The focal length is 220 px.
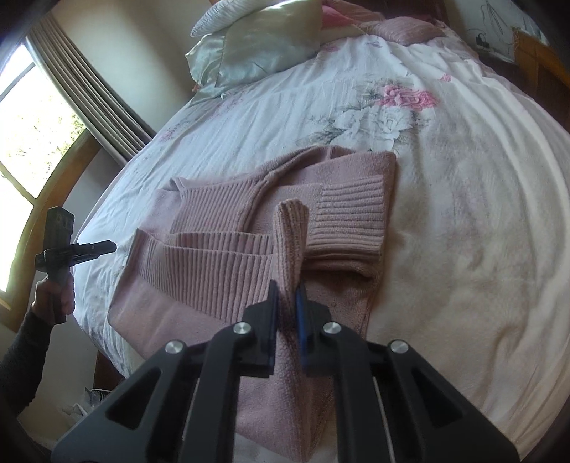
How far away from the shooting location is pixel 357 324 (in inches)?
6.42

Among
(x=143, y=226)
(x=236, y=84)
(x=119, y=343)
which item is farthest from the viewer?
(x=236, y=84)

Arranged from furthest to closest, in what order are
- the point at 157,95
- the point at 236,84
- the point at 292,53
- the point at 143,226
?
the point at 157,95 > the point at 236,84 > the point at 292,53 > the point at 143,226

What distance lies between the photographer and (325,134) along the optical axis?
323 mm

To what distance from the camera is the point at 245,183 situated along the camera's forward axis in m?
0.303

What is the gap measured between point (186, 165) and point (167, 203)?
0.465 feet

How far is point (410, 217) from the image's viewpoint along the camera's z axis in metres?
0.199

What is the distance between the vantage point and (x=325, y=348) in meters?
0.069

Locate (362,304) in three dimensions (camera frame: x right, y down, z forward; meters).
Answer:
(0.066, 0.061, 0.172)

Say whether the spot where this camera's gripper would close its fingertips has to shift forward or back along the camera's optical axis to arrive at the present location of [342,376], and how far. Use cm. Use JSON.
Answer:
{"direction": "back", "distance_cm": 7.8}

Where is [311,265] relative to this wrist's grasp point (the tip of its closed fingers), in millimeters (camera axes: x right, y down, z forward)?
(23, -6, 68)

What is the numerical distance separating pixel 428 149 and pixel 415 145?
1.9 centimetres

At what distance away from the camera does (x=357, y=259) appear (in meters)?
0.182

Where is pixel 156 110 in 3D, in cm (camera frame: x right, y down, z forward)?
(-108.0, -102.3, 139.4)

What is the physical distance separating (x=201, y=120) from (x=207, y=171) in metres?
0.364

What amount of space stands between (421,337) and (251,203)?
242mm

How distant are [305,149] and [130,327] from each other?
0.392 meters

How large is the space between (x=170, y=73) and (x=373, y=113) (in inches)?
83.75

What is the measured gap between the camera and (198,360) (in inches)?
2.50

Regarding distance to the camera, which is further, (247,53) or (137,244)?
(247,53)

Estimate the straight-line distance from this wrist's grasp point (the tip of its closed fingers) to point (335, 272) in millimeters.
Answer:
78

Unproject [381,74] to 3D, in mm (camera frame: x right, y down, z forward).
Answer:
(232, -383, 389)

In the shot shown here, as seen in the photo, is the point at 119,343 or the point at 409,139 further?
the point at 119,343

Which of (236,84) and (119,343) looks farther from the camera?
(236,84)

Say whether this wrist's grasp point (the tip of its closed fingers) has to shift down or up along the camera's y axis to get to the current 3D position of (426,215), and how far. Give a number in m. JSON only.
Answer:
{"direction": "up", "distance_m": 0.055}

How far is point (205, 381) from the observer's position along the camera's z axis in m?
0.049

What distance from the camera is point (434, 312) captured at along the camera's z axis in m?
0.147
